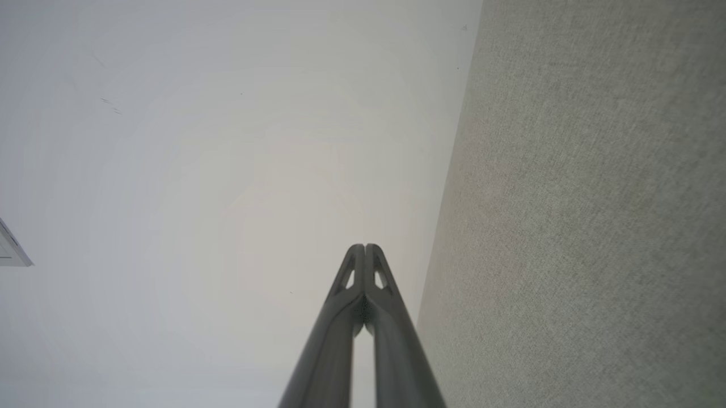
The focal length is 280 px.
Input: Distance from camera: which is greater, the spot at pixel x=541, y=232 or the spot at pixel x=591, y=256? Tell me briefly.
Output: The spot at pixel x=541, y=232, it's more distant.
Input: Distance from camera: which is greater, the spot at pixel x=274, y=80 or the spot at pixel x=140, y=287? Tell me briefly.
Output: The spot at pixel x=140, y=287, it's more distant.
Input: Distance from camera: which is greater, the spot at pixel x=419, y=208 or the spot at pixel x=224, y=103? Tell me briefly.
Output: The spot at pixel x=419, y=208, it's more distant.
Input: How far away does the spot at pixel x=164, y=238 sit from the point where this was shot? Roughly is fine. Tell me briefly.
Output: The camera is 63 cm from the spot at pixel x=164, y=238.
Input: Measure the spot at pixel x=224, y=103 to the spot at pixel x=591, y=256, straight line. Roughly is fine. Tell me briefly.
Output: I'd say 56 cm.
Input: How far is the spot at pixel x=419, y=208 to the spot at pixel x=541, y=232? Roughly is fine. Tell me briefly.
Output: Estimated: 45 cm.
Input: From the spot at pixel x=164, y=238, how far is the spot at pixel x=140, y=287? Roughly is fine. Tell me briefly.
Output: I'd say 17 cm.
